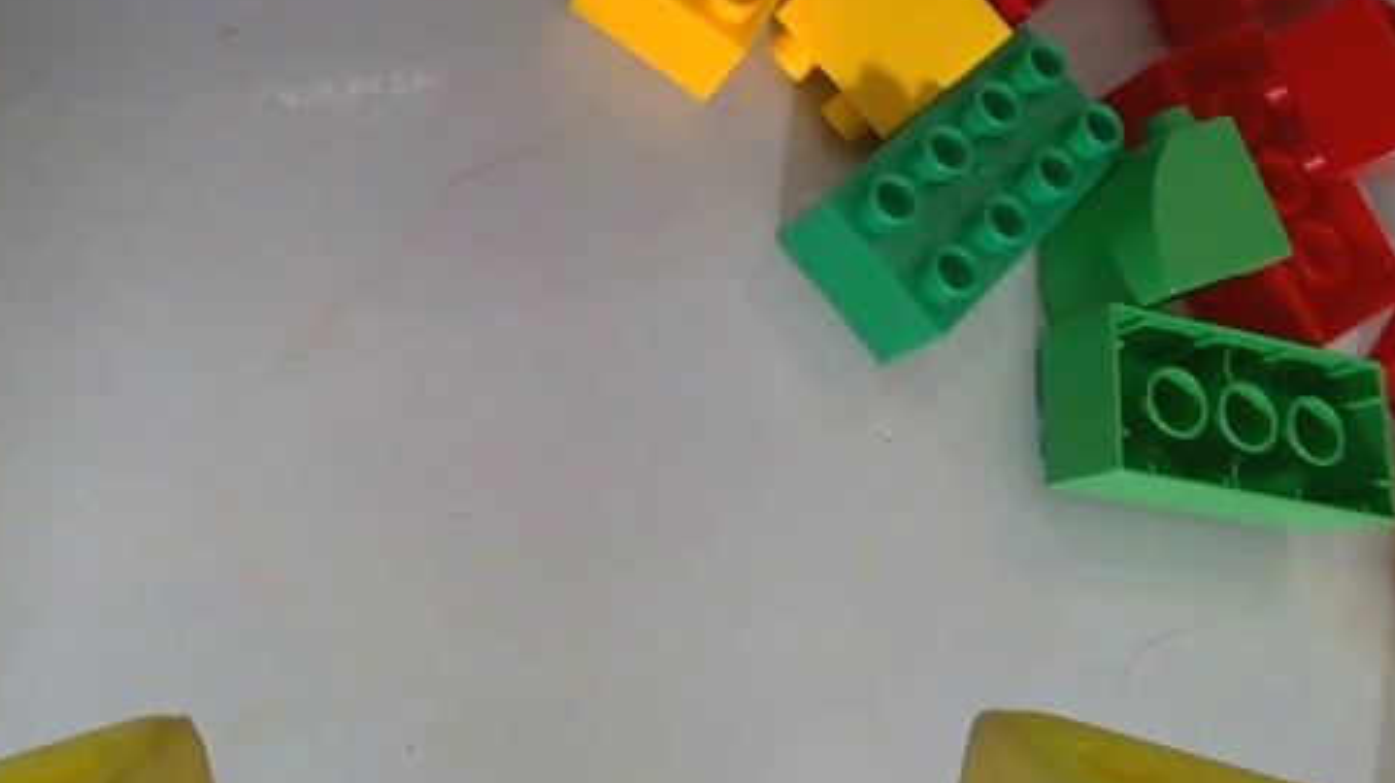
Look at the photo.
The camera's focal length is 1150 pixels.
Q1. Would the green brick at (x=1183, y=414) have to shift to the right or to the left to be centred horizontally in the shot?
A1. left

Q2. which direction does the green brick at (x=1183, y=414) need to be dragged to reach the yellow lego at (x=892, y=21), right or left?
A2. left

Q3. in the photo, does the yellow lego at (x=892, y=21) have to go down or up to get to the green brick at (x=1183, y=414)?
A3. down

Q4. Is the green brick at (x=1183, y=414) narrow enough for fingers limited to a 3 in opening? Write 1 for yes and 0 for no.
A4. 1

